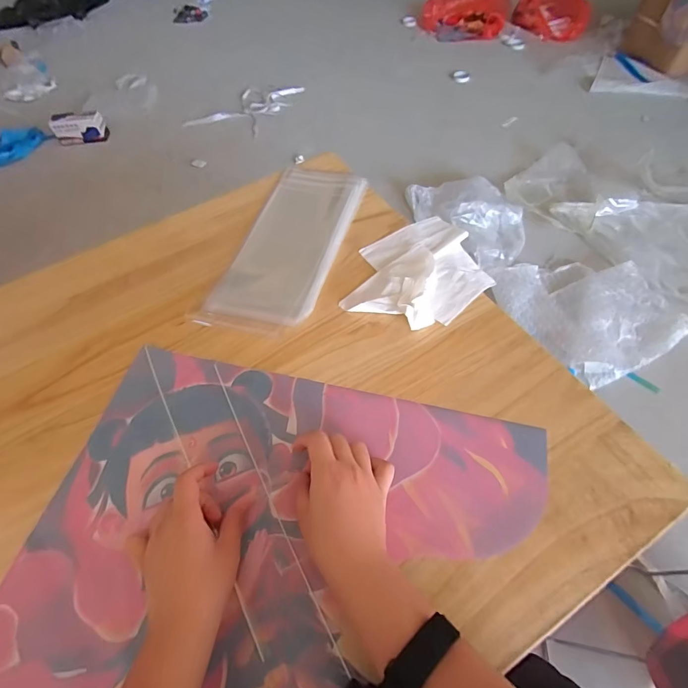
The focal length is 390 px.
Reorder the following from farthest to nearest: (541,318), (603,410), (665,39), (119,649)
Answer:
(665,39), (541,318), (603,410), (119,649)

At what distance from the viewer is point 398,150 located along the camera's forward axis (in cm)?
173.0

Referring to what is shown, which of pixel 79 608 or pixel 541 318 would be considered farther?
pixel 541 318

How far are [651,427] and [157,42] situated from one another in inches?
108.93

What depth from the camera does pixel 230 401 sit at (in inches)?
19.39

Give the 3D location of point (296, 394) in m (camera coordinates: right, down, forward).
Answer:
(-0.060, 0.063, 0.493)

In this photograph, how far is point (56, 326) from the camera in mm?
574

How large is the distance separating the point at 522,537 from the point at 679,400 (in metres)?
0.834

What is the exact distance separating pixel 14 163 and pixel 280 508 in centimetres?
204.1

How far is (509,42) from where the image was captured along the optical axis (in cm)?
183.1

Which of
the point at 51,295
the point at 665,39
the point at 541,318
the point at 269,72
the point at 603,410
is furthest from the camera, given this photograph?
the point at 269,72

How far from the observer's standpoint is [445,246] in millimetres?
600

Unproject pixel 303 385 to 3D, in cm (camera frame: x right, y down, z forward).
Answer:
(-5.2, 5.3, 50.0)

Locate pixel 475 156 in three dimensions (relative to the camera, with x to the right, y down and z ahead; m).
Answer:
(0.537, -0.766, 1.602)

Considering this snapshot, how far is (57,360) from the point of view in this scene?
0.539 meters

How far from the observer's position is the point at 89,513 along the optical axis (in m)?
0.429

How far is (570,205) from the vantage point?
129.6 cm

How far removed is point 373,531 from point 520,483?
0.178 meters

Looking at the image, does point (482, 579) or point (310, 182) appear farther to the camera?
point (310, 182)

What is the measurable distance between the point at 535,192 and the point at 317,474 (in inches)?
54.53

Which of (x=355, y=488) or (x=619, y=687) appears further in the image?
(x=619, y=687)

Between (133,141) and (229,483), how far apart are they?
6.014 ft

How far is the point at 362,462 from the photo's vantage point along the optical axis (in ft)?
1.349
